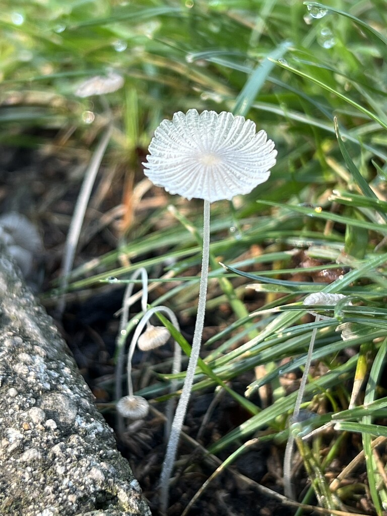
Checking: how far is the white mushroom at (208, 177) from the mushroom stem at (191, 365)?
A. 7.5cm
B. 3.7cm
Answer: B
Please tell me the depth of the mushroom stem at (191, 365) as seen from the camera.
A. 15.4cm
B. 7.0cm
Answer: A
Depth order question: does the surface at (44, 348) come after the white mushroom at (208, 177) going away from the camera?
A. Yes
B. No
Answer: A
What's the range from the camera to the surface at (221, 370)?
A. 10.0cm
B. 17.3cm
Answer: B
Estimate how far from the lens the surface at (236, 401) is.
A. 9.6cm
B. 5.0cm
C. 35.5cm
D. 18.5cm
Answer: D
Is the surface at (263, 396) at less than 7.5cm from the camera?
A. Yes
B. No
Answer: B
